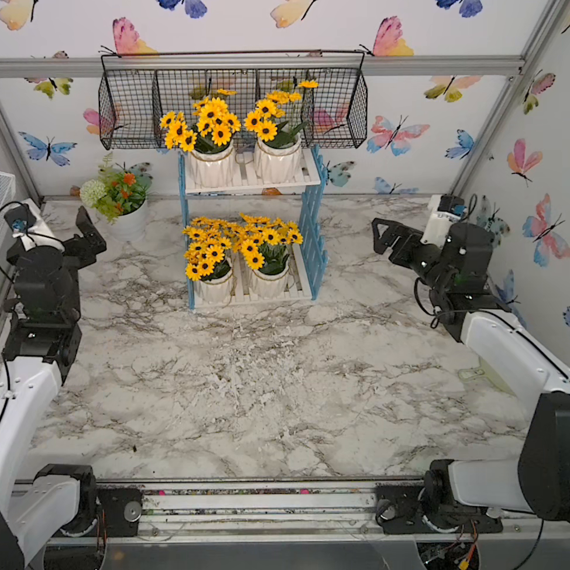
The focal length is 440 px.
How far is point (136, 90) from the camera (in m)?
0.980
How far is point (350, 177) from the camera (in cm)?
123.4
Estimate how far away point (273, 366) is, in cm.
92.7
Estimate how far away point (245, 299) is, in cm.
101.3
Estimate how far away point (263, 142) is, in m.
0.833
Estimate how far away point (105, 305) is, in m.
1.021
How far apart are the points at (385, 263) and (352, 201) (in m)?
0.220
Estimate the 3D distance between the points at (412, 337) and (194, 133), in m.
0.645
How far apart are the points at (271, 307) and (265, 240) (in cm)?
19.2
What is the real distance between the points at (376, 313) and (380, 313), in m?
0.008
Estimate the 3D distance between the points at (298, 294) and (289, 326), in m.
0.081
